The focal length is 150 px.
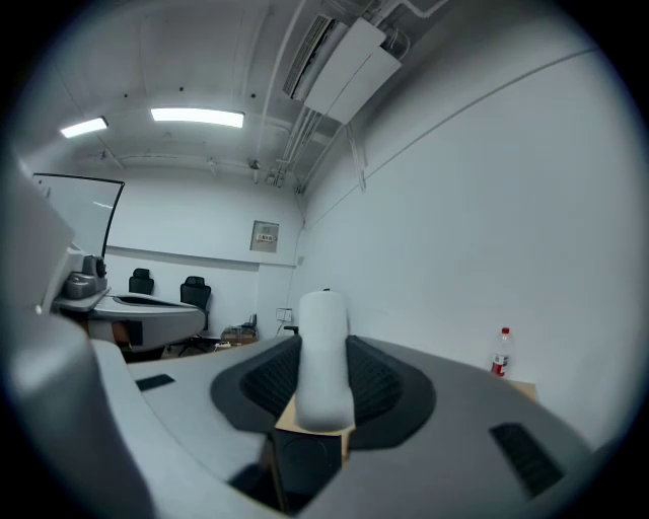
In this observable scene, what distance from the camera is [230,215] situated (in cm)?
255.8

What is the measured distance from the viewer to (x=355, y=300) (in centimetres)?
136.0

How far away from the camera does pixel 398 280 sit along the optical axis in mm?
976

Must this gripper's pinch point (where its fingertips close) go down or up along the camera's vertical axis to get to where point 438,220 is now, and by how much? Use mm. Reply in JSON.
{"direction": "up", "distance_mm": 280}

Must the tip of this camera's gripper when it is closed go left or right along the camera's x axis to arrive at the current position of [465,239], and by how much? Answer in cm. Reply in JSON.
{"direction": "right", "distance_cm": 70.9}

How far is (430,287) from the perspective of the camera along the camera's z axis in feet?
2.49

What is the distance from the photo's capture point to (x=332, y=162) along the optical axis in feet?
7.28

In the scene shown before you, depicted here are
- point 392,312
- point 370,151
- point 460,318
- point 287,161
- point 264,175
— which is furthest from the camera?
point 264,175

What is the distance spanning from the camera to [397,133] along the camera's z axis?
1075 mm

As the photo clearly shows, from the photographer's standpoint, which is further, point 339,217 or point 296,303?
point 296,303

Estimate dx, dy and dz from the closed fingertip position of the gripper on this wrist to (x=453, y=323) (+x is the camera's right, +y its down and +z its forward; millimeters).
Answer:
(652, 272, 497)

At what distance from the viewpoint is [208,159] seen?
203.1 cm

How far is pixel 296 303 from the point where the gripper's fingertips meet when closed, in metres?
2.78

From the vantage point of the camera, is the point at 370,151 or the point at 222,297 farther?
the point at 222,297

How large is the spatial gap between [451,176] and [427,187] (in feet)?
0.56

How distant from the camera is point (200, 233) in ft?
7.44

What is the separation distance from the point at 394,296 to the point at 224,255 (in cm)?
272.7

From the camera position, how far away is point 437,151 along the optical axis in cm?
72.9

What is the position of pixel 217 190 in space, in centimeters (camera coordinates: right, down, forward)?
(-213.5, -137.4, 247.5)

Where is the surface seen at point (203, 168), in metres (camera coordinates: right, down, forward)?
(-2.494, -1.853, 2.325)

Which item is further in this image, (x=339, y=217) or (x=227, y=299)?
(x=227, y=299)

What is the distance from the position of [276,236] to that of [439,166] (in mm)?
2763

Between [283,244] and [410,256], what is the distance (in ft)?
8.17

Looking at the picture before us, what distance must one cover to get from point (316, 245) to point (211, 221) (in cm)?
203.1

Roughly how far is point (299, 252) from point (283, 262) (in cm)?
36.9

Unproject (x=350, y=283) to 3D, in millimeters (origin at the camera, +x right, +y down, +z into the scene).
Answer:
(237, 230, 1459)

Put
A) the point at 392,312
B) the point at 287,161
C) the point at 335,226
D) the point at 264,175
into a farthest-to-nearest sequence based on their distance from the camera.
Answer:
the point at 264,175
the point at 287,161
the point at 335,226
the point at 392,312
